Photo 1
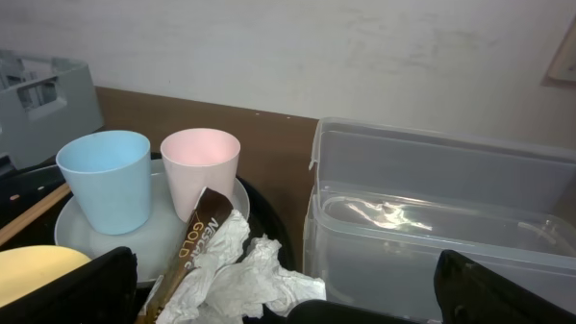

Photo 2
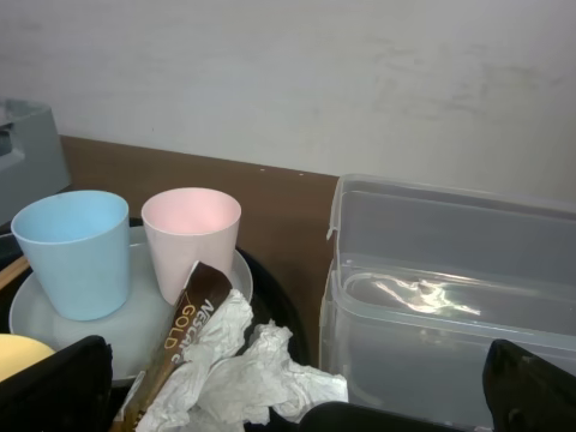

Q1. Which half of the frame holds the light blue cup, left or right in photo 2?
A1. left

